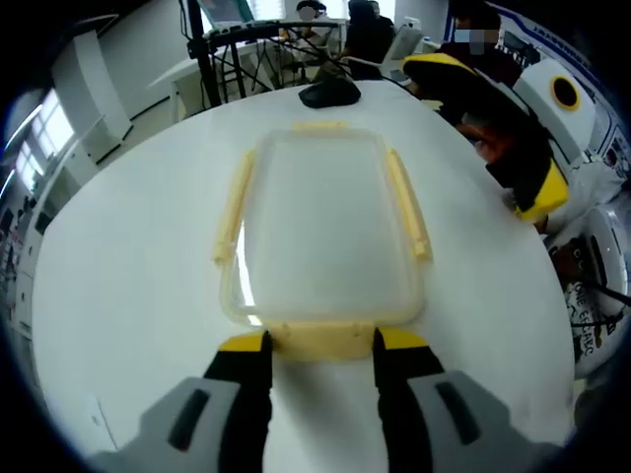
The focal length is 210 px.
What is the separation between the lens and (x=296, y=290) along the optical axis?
0.135m

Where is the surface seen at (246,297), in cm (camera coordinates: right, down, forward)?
(-5.1, 4.3, 13.3)

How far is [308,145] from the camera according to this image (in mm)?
212

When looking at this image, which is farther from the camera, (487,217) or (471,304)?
(487,217)

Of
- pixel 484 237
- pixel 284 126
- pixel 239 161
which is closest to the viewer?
pixel 484 237

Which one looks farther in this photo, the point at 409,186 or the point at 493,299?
the point at 409,186

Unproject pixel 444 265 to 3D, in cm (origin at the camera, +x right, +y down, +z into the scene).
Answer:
(9.6, 2.4, 13.9)

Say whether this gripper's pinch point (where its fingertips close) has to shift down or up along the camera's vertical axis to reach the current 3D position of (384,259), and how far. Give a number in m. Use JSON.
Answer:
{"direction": "up", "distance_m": 0.033}

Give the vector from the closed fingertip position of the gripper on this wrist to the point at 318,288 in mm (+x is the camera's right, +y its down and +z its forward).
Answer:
(2, -15, 11)

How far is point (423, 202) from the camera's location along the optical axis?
6.65 inches

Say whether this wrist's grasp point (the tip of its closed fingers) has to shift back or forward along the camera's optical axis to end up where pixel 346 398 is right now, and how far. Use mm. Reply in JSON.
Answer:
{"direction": "back", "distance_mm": 26}

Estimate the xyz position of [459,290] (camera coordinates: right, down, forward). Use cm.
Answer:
(10.6, 4.2, 12.8)

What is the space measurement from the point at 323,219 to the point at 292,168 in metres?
0.067

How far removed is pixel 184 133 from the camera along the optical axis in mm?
260

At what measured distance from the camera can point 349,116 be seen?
0.246 metres

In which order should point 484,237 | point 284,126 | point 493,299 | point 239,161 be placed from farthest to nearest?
point 284,126
point 239,161
point 484,237
point 493,299

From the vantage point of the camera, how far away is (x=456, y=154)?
0.684ft

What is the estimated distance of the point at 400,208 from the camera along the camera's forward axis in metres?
0.166

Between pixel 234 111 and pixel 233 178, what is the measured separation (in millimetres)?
178

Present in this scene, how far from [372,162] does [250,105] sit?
0.236 metres

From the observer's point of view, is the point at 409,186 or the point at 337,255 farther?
the point at 409,186

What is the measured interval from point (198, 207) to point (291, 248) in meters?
0.106

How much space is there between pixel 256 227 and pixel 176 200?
0.110 meters

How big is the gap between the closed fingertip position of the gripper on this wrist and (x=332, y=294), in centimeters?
1.8

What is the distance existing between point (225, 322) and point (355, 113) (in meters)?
0.285

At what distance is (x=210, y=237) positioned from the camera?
15.8 centimetres

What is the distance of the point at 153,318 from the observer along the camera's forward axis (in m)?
0.121
